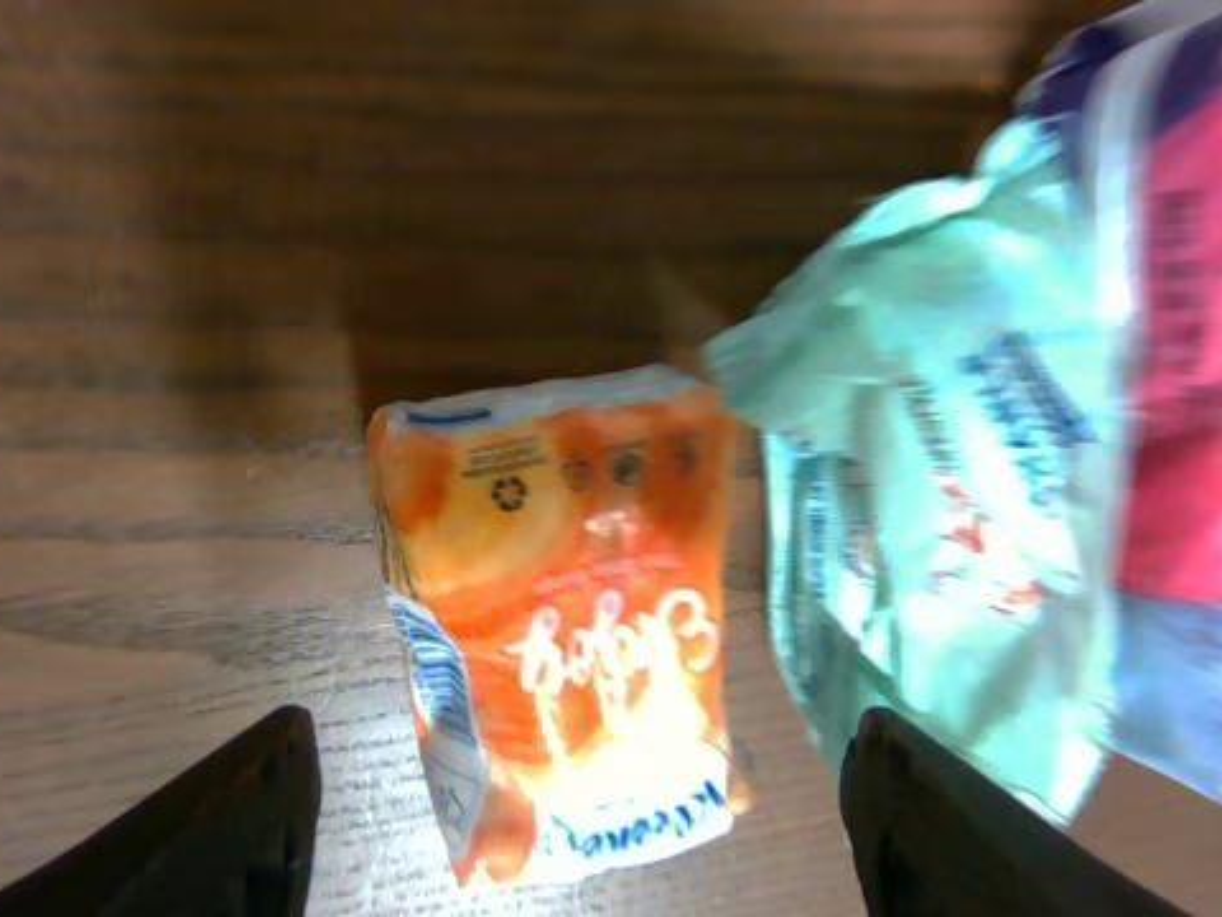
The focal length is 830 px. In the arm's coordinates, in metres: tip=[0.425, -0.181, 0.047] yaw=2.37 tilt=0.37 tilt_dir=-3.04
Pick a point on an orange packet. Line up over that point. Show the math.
Orange packet: at (553, 482)
Where the gripper would land: (539, 681)
Error right in the picture: about 0.002 m
Error up in the picture: about 0.027 m
Picture right, in the arm's axes = (cos(yaw), sin(yaw)) = (cos(2.37), sin(2.37)) = (-0.717, 0.697)
Picture up, in the arm's axes = (-sin(yaw), cos(yaw)) = (-0.697, -0.717)
Move = error right * picture right + error up * picture up = 0.002 * (-0.717, 0.697) + 0.027 * (-0.697, -0.717) = (-0.020, -0.018) m
New position = tip + move = (0.425, -0.181) + (-0.020, -0.018) = (0.405, -0.199) m
Distance to move = sqrt((-0.020)^2 + (-0.018)^2) = 0.027 m
Lined up before the move (within 0.02 m)? 0.027 >= 0.02, so no
